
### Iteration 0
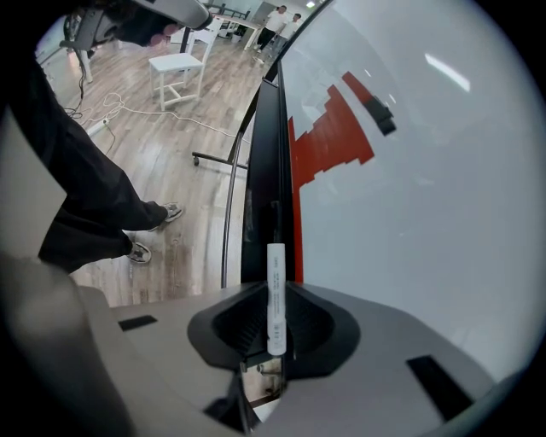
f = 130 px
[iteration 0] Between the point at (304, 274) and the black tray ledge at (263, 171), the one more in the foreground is the point at (304, 274).

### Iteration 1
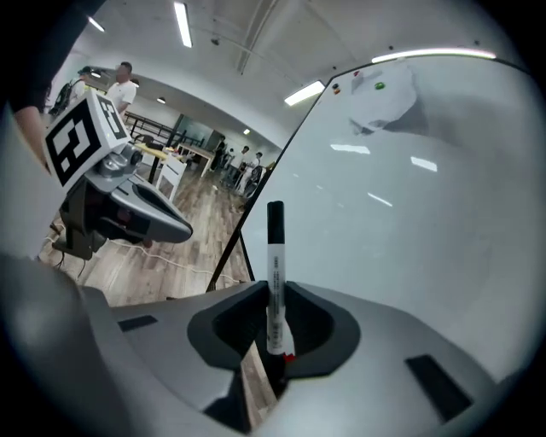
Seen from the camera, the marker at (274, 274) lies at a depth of 10.7 cm.
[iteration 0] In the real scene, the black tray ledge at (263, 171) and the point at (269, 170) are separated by 0.7 cm, point to point.
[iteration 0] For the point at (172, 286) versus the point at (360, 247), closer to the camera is the point at (360, 247).
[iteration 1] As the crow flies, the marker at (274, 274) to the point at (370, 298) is 14.7 cm.
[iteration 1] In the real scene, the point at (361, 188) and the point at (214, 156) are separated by 537.3 cm, point to point.
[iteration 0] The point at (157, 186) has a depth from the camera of 70.8 cm.
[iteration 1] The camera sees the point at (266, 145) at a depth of 424.1 cm.
